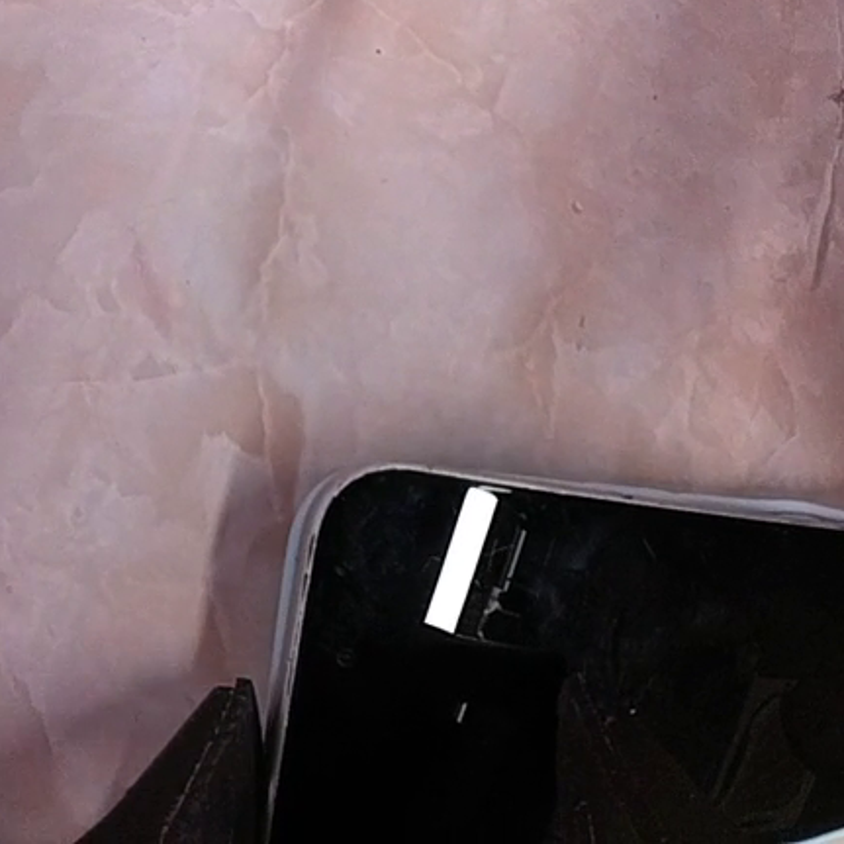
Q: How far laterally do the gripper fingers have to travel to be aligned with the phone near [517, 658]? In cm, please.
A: 1.9 cm right.
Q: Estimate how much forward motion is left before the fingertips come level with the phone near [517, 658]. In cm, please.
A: 1.5 cm.
